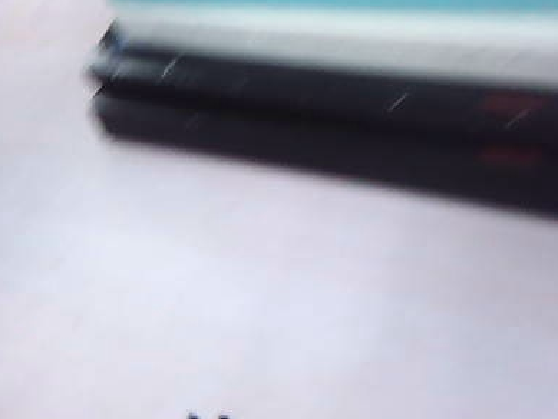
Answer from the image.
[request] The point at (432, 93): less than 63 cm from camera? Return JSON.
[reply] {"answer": true}
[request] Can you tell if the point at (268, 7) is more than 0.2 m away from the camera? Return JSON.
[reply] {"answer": true}
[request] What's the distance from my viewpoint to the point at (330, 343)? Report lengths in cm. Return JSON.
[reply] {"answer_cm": 27.3}
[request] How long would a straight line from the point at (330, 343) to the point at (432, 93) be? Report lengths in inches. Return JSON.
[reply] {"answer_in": 4.5}
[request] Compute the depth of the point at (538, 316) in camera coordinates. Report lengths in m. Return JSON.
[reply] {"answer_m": 0.257}
